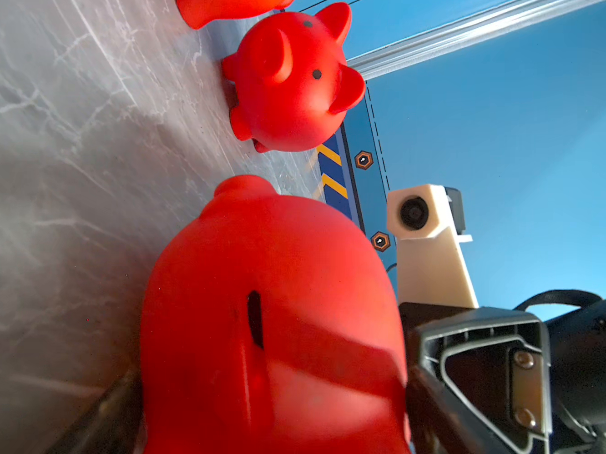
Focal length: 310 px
How far must the jaws travel forward to reach the level of the gripped red piggy bank at pixel x=296, y=83? Use cm.
17.7
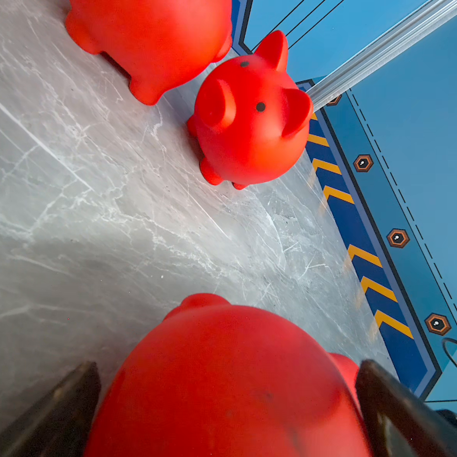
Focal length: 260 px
How far must the jaws travel forward to reach the level of the pig at pixel x=249, y=123? Use cm.
14.7
